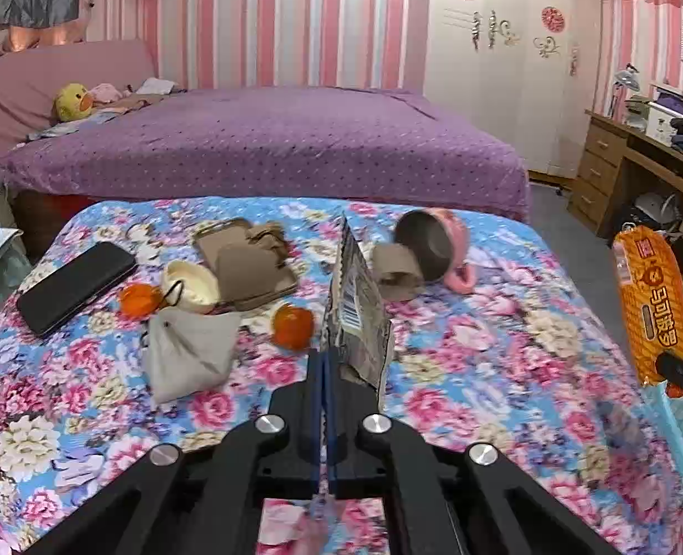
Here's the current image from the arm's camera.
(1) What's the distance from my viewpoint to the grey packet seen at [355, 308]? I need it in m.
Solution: around 0.143 m
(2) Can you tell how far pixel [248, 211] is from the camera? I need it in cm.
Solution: around 45.2 cm
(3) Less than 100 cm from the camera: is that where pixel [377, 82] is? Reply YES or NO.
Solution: NO
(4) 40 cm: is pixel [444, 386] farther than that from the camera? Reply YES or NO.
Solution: NO
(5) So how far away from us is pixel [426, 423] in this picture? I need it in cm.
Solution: around 23.1 cm
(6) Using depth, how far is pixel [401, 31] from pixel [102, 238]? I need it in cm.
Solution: around 288.8 cm
